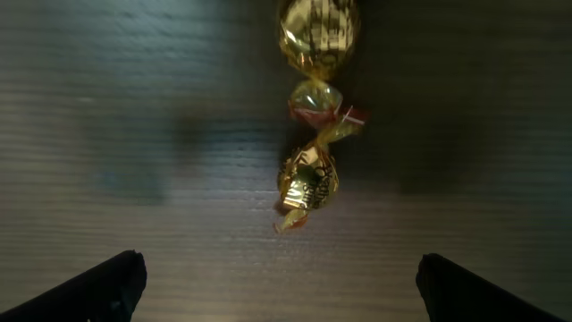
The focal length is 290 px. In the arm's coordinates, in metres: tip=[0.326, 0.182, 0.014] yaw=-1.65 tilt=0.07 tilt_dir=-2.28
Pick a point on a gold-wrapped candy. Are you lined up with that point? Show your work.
Gold-wrapped candy: at (308, 175)
Where the gripper would land: (283, 216)
Gap right in the image ~ 0.008 m
Gap up in the image ~ 0.022 m
Image right, in the arm's axes = (cos(yaw), sin(yaw)) = (cos(-1.65), sin(-1.65)) = (-0.079, -0.997)
Image up, in the arm's axes = (-sin(yaw), cos(yaw)) = (0.997, -0.079)
Move = gap right * image right + gap up * image up = 0.008 * (-0.079, -0.997) + 0.022 * (0.997, -0.079) = (0.021, -0.010) m
Target = tip + move = (0.326, 0.182) + (0.021, -0.010) = (0.347, 0.172) m
Length of the move = sqrt(0.021**2 + (-0.010)**2) = 0.023 m
Lined up (within 0.02 m)? 0.023 >= 0.02, so no
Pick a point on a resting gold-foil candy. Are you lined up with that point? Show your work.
Resting gold-foil candy: at (318, 21)
Where the gripper would land: (283, 216)
Gap right in the image ~ 0.008 m
Gap up in the image ~ 0.070 m
Image right, in the arm's axes = (cos(yaw), sin(yaw)) = (cos(-1.65), sin(-1.65)) = (-0.079, -0.997)
Image up, in the arm's axes = (-sin(yaw), cos(yaw)) = (0.997, -0.079)
Move = gap right * image right + gap up * image up = 0.008 * (-0.079, -0.997) + 0.070 * (0.997, -0.079) = (0.069, -0.014) m
Target = tip + move = (0.326, 0.182) + (0.069, -0.014) = (0.395, 0.168) m
Length of the move = sqrt(0.069**2 + (-0.014)**2) = 0.070 m
Lined up (within 0.02 m)? 0.070 >= 0.02, so no
